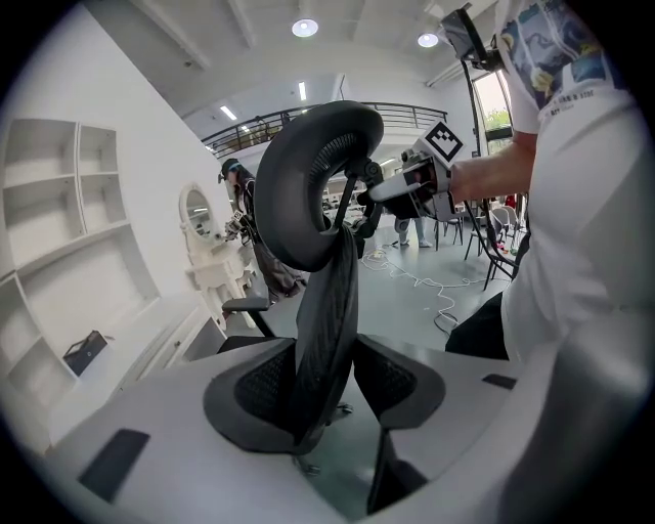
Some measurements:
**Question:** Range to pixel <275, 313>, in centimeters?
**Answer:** 164.6 centimeters

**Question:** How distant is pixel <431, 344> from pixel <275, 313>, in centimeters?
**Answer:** 153.0 centimeters

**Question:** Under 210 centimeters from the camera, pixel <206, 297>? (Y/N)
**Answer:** Y

